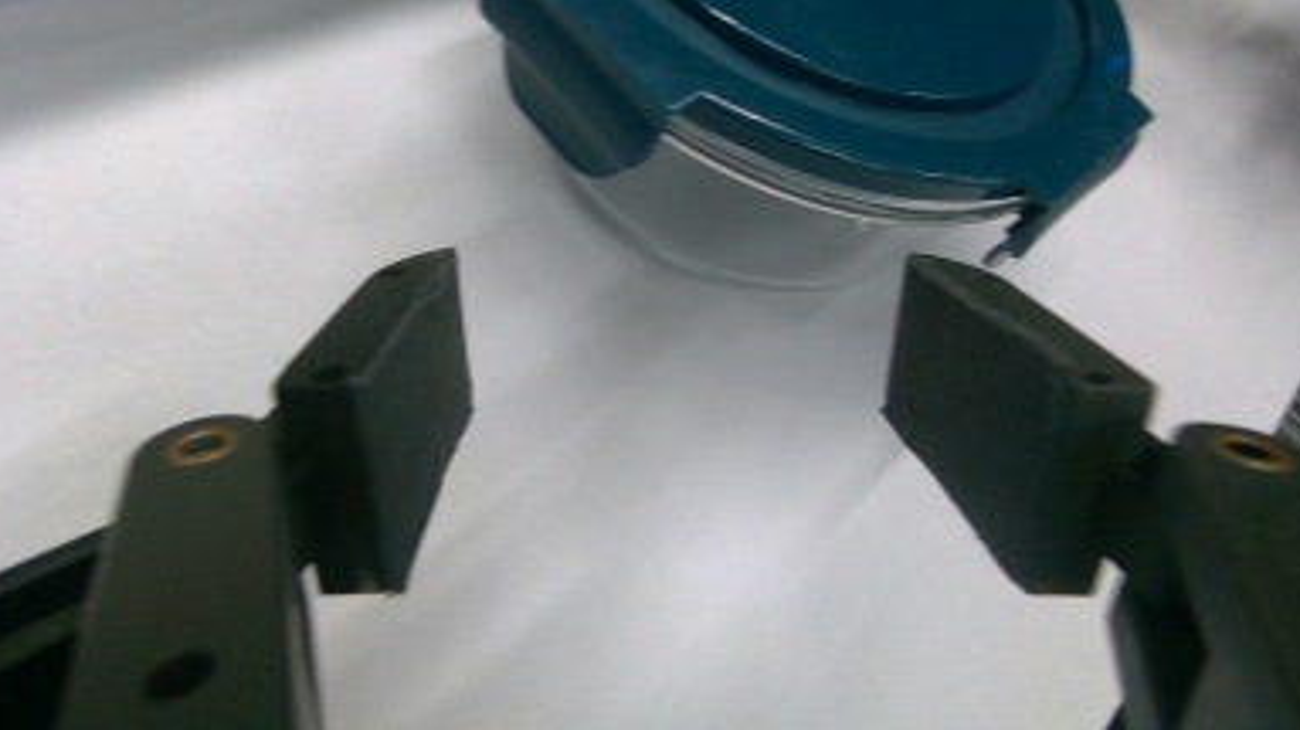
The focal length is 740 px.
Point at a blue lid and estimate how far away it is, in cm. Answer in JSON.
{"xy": [894, 49], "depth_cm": 14.4}
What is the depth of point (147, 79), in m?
0.179
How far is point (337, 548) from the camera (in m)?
0.079
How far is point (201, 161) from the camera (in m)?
0.172
